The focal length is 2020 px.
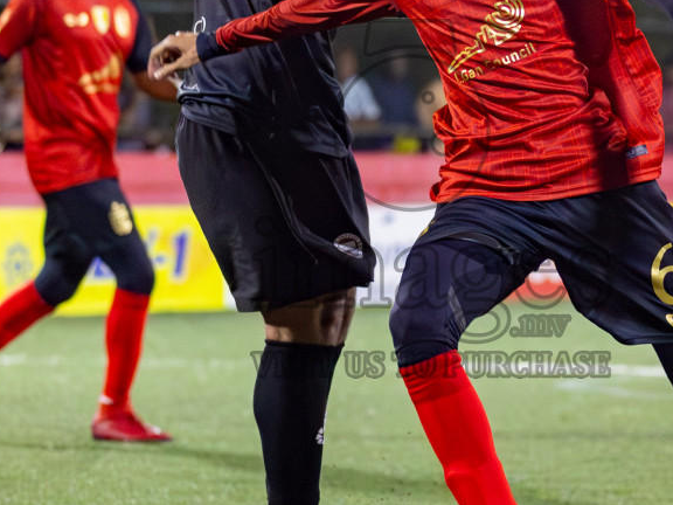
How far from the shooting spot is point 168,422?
8.78 metres

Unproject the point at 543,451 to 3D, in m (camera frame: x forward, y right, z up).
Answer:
(7.86, 0.81, -0.78)

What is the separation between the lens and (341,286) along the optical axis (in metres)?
4.75

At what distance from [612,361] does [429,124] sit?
24.5 ft

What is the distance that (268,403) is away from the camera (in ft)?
15.8

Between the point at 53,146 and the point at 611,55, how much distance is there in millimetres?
4175

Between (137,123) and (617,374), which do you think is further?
(137,123)

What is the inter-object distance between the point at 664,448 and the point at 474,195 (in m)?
3.73

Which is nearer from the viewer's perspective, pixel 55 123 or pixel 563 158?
pixel 563 158

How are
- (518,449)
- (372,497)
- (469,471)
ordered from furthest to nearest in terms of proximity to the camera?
(518,449) > (372,497) > (469,471)

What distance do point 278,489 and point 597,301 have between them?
3.01 ft

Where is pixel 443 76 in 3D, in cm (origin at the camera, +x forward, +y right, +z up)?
(447, 24, 39)

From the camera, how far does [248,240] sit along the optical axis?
15.4 ft

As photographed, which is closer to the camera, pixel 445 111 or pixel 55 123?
pixel 445 111

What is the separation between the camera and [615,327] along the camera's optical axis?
14.6ft

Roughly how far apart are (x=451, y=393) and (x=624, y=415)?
4803 millimetres

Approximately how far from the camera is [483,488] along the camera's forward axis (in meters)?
4.35

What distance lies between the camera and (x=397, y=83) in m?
19.0

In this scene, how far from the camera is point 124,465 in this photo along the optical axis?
7.40 metres

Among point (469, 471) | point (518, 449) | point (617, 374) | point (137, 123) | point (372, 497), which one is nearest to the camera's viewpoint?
point (469, 471)

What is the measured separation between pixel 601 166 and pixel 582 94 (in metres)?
0.17

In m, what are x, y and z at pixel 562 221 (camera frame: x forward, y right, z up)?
(4.42, 0.50, 0.07)

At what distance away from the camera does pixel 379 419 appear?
9000 mm
